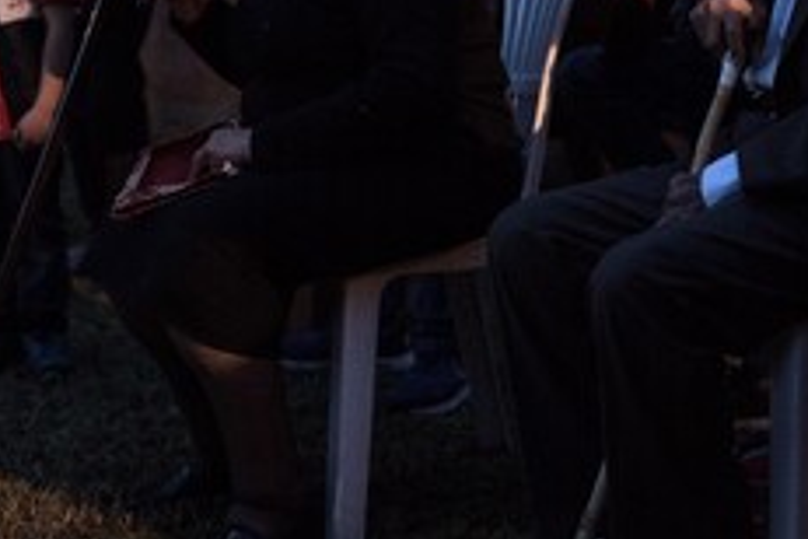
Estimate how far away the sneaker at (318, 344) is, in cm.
631.2
